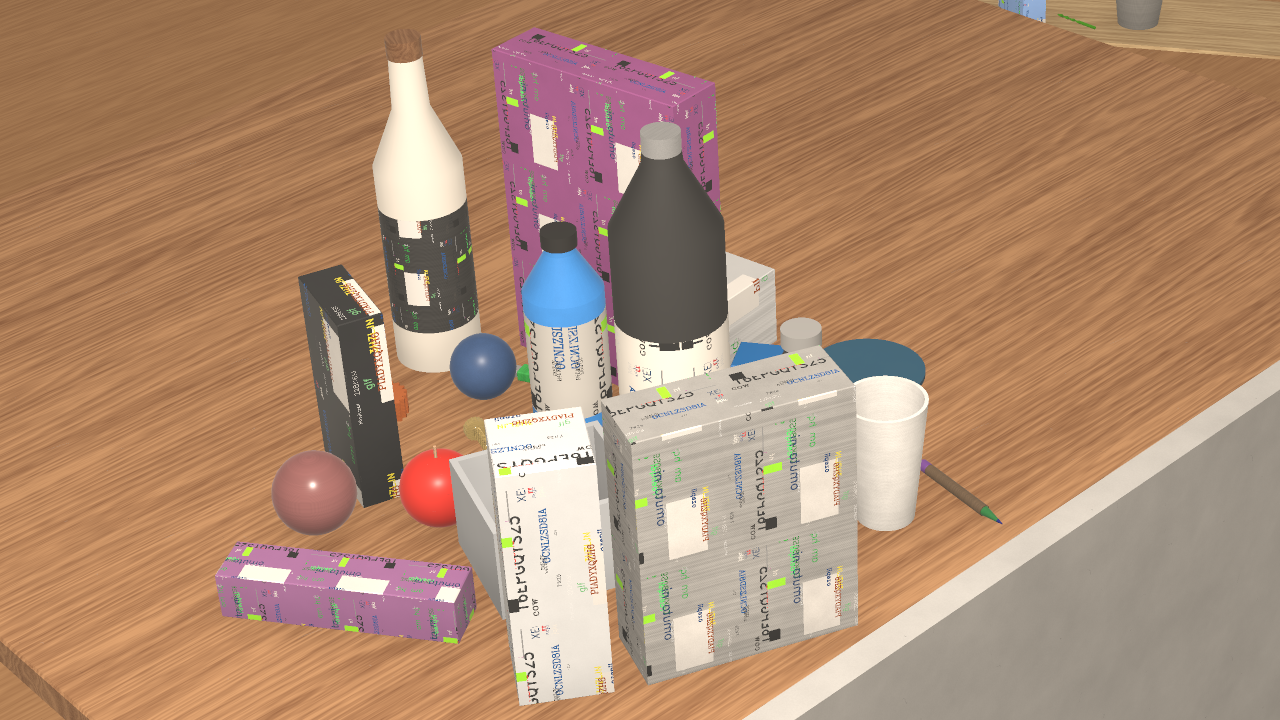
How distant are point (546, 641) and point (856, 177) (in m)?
0.819

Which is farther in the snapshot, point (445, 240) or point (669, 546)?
point (445, 240)

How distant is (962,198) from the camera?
2.246 metres

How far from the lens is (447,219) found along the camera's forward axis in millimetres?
1961

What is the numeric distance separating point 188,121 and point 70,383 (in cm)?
206.9

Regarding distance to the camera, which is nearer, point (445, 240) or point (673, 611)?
point (673, 611)

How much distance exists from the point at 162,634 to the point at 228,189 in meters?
0.718

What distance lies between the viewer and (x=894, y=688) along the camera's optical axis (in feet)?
4.198

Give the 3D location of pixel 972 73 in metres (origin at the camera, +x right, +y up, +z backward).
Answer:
(0.353, 0.304, -2.479)

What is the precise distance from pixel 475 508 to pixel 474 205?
62.2 centimetres

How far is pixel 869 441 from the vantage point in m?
1.749

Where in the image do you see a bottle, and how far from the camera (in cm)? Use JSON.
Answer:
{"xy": [423, 218], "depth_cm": 195.1}

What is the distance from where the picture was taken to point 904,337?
2.037 m

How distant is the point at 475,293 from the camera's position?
79.76 inches

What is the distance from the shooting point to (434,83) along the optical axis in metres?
2.534

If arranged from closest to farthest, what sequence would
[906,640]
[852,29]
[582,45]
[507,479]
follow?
[906,640] < [507,479] < [582,45] < [852,29]

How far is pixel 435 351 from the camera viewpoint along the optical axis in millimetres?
2020

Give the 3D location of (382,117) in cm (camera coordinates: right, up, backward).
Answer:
(-27.2, 25.7, -247.0)
